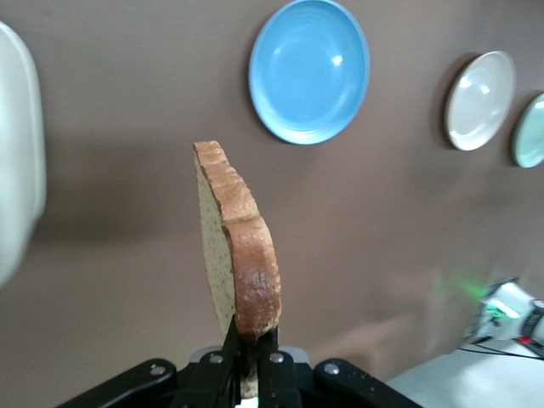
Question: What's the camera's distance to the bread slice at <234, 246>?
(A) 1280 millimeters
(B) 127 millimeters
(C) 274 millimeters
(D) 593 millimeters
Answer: B

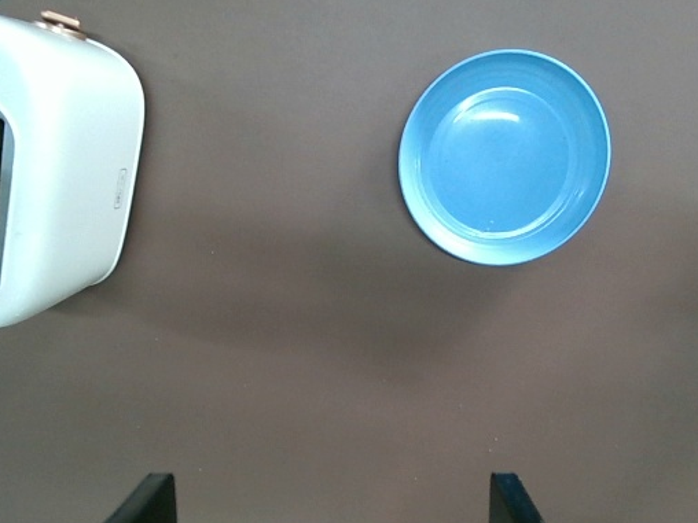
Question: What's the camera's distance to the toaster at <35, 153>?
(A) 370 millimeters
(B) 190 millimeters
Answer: A

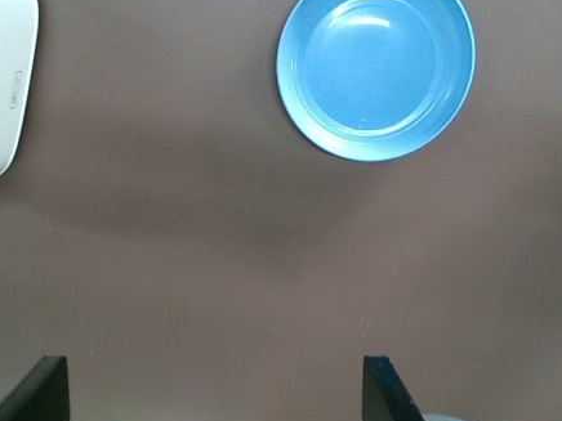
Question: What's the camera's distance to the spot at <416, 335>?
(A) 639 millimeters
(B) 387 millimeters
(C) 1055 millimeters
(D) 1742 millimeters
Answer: A

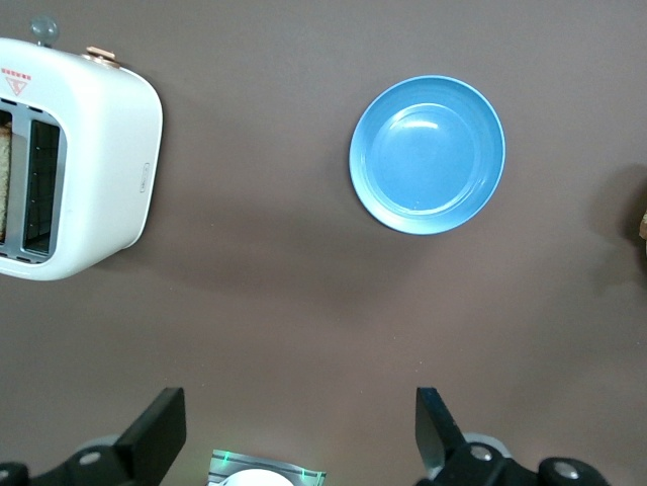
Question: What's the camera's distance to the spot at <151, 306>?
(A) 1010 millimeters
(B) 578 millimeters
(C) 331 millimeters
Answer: B

